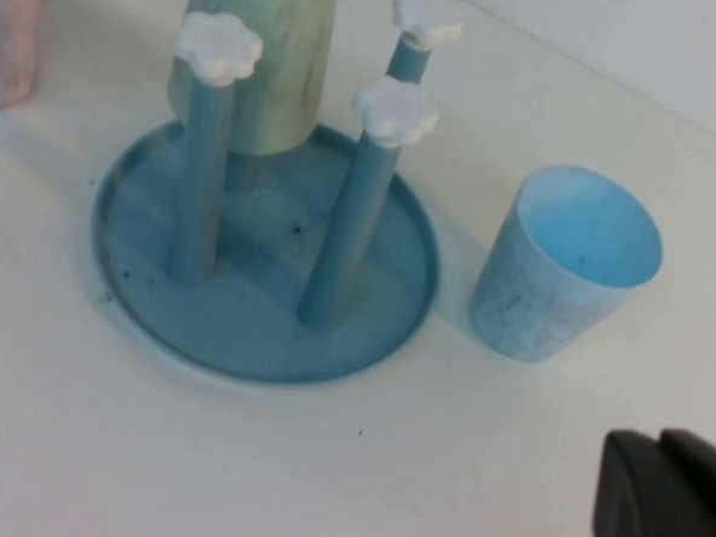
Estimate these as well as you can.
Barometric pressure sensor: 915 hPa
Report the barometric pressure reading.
915 hPa

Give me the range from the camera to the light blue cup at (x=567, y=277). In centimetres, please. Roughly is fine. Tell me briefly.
About 33 centimeters.

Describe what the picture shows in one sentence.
A round blue stand with upright posts topped by white flower-shaped caps holds a pale green cup, with a light blue cup beside it on a whitish surface and a dark gripper at the lower right.

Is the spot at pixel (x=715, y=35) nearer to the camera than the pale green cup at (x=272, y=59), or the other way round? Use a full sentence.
The pale green cup at (x=272, y=59) is closer to the camera.

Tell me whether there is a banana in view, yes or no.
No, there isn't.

